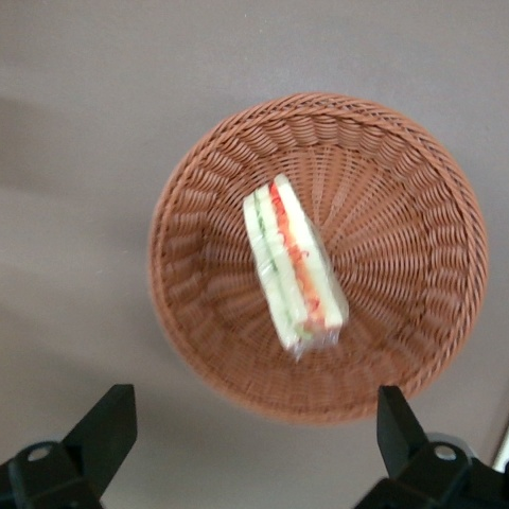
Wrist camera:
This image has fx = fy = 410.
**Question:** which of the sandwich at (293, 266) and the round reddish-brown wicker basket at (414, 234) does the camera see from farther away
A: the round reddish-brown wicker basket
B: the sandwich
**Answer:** A

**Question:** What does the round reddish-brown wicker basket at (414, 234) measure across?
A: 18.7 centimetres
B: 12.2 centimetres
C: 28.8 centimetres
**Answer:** C

